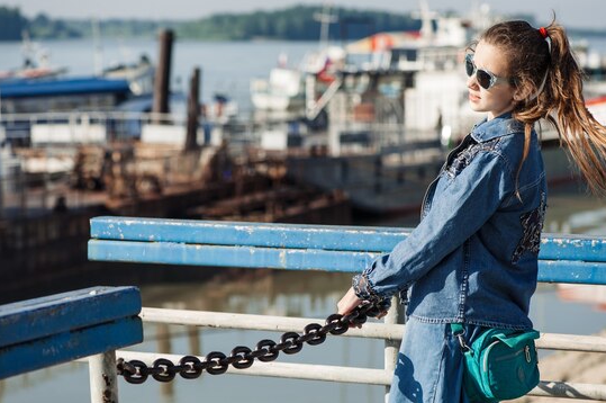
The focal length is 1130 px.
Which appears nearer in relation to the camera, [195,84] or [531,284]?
[531,284]

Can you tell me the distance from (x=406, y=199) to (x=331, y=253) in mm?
31255

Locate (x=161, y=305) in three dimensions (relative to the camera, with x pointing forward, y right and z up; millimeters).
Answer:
(22536, -2826, -2075)

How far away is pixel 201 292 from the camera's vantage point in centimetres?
2357

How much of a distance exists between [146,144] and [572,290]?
1657 centimetres

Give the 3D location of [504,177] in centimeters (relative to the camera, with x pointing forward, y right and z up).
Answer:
(296, 53, 6)

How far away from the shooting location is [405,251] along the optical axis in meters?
2.97

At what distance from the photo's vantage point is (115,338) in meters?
2.95

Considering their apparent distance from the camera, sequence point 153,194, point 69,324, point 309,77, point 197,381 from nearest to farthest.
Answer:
point 69,324, point 197,381, point 153,194, point 309,77

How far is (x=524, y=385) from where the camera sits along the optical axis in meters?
2.96

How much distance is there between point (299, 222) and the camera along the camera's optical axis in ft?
87.9

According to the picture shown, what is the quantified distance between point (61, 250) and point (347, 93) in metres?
26.3

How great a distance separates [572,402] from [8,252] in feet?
49.4

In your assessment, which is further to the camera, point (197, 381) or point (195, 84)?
point (195, 84)

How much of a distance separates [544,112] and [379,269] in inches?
24.1

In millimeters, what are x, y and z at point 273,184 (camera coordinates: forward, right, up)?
(29443, -764, 455)

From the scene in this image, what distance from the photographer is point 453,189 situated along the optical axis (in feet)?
9.66

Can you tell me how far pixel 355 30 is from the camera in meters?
77.2

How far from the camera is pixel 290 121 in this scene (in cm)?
4426

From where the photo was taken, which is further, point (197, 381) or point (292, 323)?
point (197, 381)

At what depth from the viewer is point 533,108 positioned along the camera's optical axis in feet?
9.93

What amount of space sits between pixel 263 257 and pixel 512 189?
3.53ft

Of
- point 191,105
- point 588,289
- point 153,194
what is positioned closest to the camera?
point 588,289
